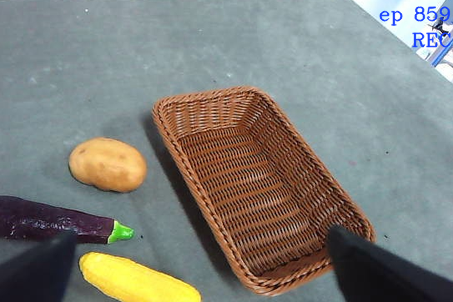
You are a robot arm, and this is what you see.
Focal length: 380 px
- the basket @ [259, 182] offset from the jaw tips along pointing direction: 0.38m
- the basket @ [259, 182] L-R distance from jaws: Right: 0.08m
